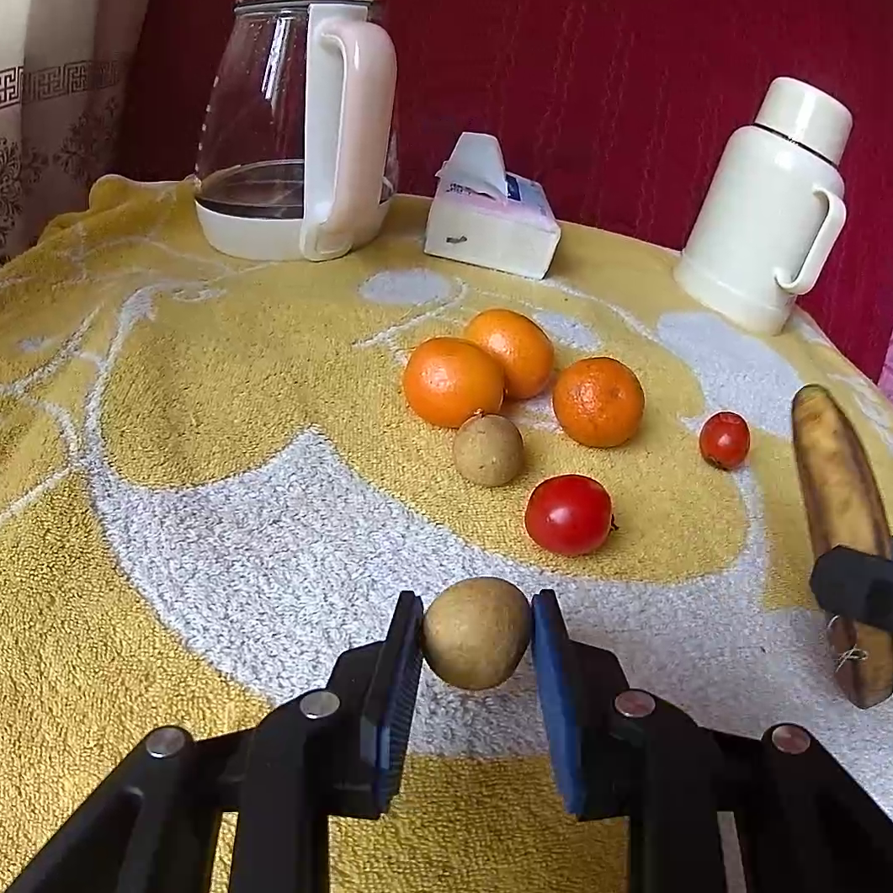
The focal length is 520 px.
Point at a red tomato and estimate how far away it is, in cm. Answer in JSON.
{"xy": [567, 516], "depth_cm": 16.8}
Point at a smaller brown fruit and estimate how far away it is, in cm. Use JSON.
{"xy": [488, 444], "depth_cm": 18.6}
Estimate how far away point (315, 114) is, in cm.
23.6
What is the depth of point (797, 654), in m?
0.168
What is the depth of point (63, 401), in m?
0.169
